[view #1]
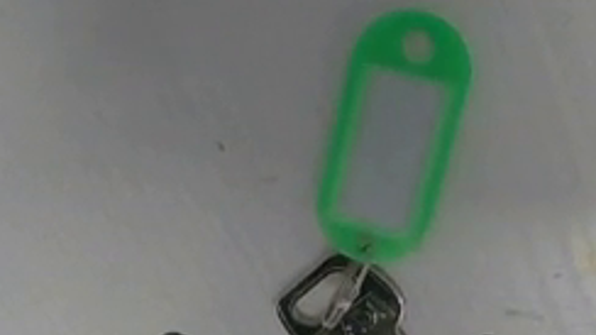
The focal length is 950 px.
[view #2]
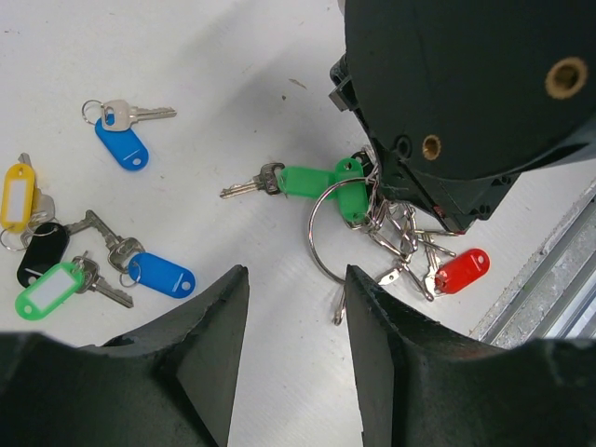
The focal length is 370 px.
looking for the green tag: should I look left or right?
left
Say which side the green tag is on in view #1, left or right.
right
